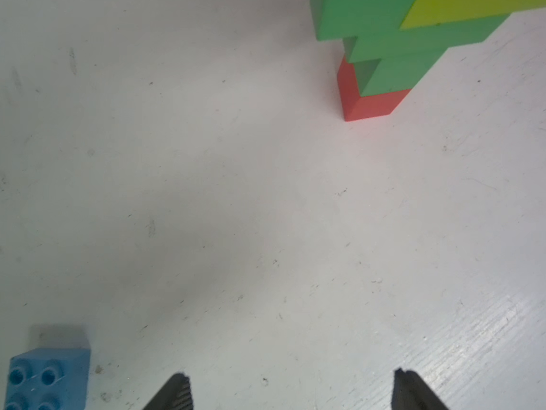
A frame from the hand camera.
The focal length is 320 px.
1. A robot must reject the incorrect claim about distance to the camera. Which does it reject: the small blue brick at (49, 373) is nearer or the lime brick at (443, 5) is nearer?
the small blue brick is nearer
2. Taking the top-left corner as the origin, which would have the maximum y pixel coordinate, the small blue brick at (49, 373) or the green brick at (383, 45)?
the small blue brick
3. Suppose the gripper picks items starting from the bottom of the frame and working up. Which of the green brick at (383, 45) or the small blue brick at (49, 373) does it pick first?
the small blue brick
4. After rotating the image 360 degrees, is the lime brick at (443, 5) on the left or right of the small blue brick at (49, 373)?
right
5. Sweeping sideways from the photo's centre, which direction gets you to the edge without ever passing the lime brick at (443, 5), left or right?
left
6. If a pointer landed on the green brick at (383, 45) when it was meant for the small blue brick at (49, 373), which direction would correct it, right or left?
left
